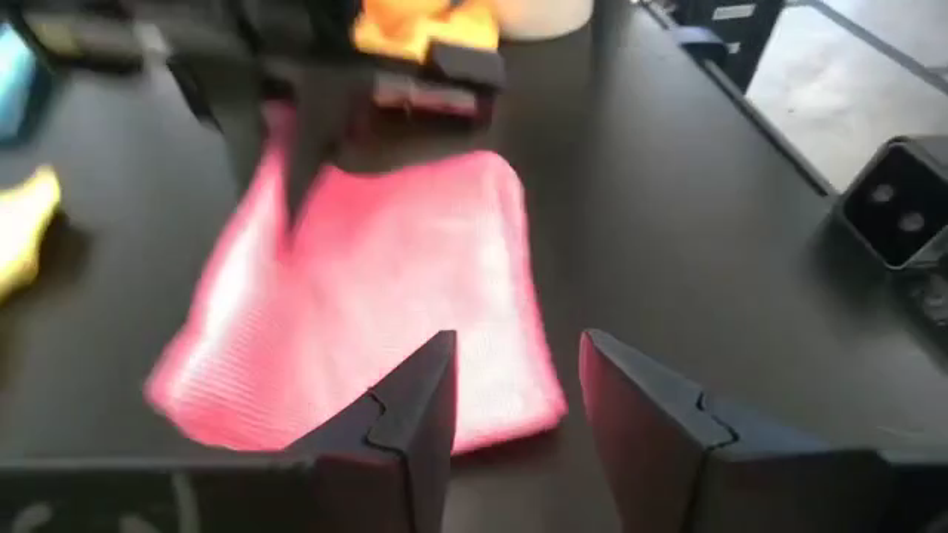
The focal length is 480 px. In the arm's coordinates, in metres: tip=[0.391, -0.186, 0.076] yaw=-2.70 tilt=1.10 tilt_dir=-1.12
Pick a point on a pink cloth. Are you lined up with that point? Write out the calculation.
Pink cloth: at (323, 301)
Going straight down, the gripper lands at: (510, 479)
Gap right in the image ≈ -0.082 m
Gap up in the image ≈ 0.080 m
Image right, in the arm's axes = (cos(yaw), sin(yaw)) = (cos(-2.70), sin(-2.70)) = (-0.904, -0.427)
Image up, in the arm's axes = (-sin(yaw), cos(yaw)) = (0.427, -0.904)
Move = gap right × image right + gap up × image up = -0.082 × (-0.904, -0.427) + 0.080 × (0.427, -0.904) = (0.108, -0.037) m
New position = tip + move = (0.391, -0.186) + (0.108, -0.037) = (0.499, -0.223) m
Distance to move = √(0.108² + (-0.037)²) = 0.114 m
Lined up (within 0.02 m)? 0.114 ≥ 0.02, so no
